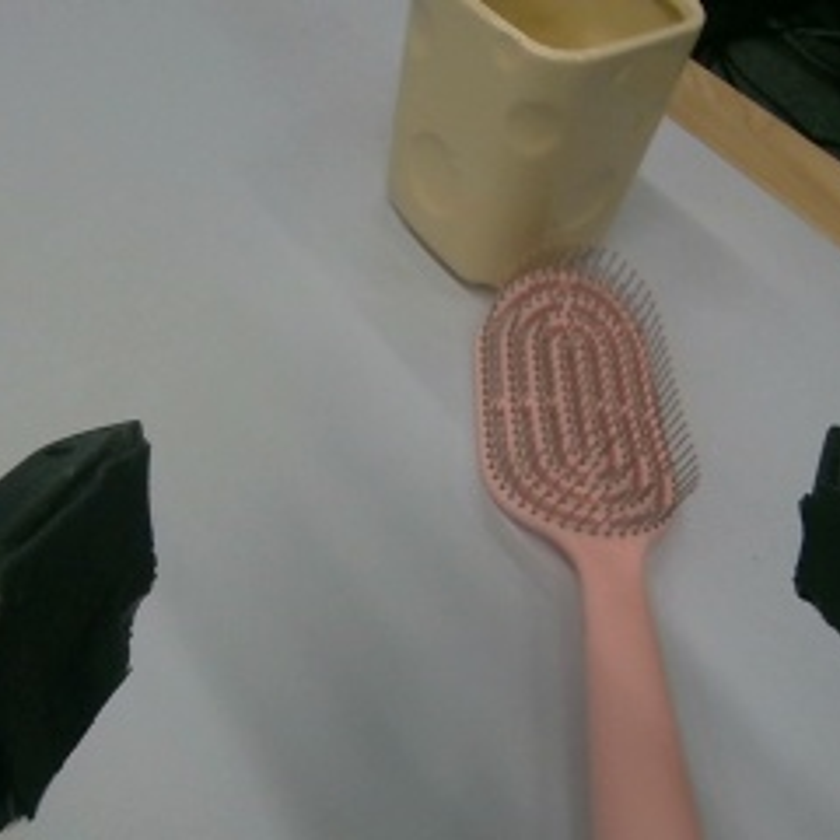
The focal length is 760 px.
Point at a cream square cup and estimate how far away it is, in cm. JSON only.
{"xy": [540, 78], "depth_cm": 23.6}
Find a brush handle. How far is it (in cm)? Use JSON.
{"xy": [642, 733], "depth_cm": 20.5}
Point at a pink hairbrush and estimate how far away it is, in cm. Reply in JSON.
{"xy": [582, 432], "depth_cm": 27.2}
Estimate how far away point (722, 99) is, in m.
0.464
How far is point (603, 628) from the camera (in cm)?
22.2
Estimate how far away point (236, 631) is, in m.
0.230
